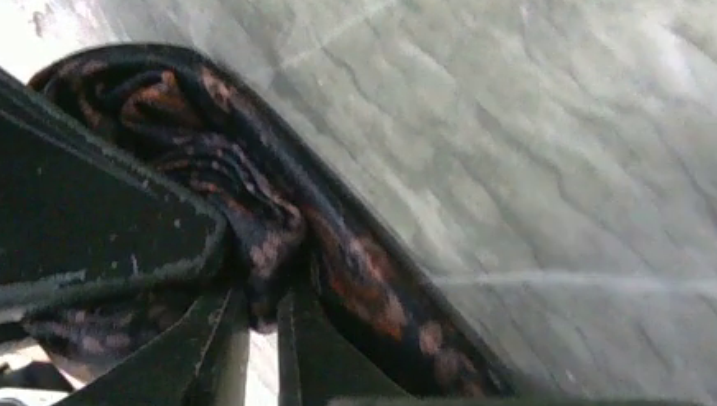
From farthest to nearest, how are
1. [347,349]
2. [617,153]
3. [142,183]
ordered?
1. [142,183]
2. [347,349]
3. [617,153]

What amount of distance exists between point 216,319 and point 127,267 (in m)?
0.018

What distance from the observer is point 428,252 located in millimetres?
109

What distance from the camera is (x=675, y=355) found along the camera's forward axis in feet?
0.268

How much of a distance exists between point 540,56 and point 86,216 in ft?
0.253

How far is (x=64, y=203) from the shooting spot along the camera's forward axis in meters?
0.114

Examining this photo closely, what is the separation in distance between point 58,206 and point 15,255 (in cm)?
1.1

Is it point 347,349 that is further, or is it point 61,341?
point 61,341

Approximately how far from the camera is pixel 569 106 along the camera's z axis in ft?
0.243

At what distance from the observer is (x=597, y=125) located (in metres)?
0.073

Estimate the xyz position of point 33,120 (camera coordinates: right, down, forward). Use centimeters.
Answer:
(-5.5, -1.4, 11.5)

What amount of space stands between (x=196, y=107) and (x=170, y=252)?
0.029 m

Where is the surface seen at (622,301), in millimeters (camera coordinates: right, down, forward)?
(29, 11, 84)

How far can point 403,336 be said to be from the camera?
4.46 inches

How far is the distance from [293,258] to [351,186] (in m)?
0.018

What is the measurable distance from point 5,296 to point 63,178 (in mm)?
22

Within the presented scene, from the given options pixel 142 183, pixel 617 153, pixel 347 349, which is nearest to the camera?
pixel 617 153

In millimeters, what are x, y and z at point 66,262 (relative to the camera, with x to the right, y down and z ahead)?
(-47, 10, 111)

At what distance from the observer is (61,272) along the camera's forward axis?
110 millimetres

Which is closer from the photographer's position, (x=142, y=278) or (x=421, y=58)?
(x=421, y=58)

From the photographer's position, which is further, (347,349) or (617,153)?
(347,349)

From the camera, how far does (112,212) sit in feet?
0.379

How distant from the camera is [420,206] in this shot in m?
0.104
